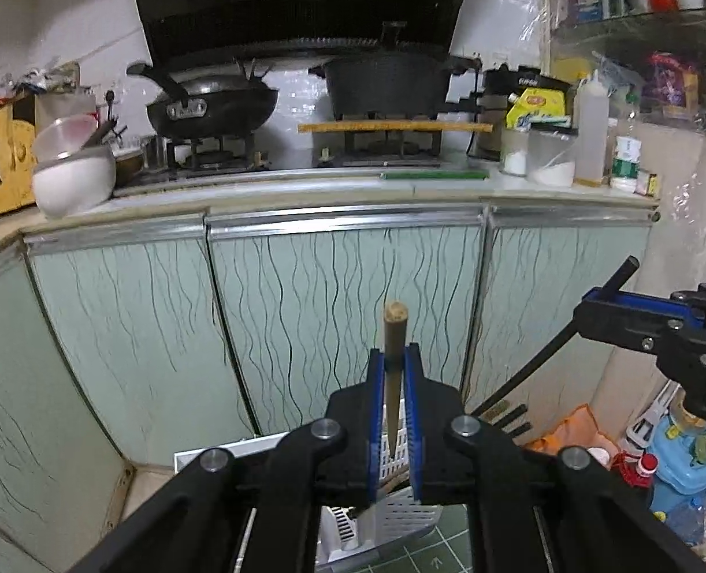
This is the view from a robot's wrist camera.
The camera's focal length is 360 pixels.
How far is point (494, 334) from where the picture was taken? Report lengths in centimetres. Round it. Reply in plain English. Maybe 64 cm.
distance from the cabinet doors at (332, 308) to point (387, 23)? Report lengths in centimetres. Round it. Reply in plain English. About 57 cm.
Tell me the distance from the camera to the cabinet doors at (332, 308). Report lengths in centimetres. Round it. Reply in plain English. Roughly 60 cm.
depth of point (511, 84) relative to point (293, 228), how much more
Report lengths in centimetres. Round it. Reply in plain English. About 18 cm further away.
Which is farther from the spot the photo was taken from, point (387, 23) or point (509, 84)? Reply in plain English. My answer is point (509, 84).
Checking: how far is point (368, 70) from my camera right now? Report lengths in centimetres. Round it. Reply in plain English. Approximately 63 cm.
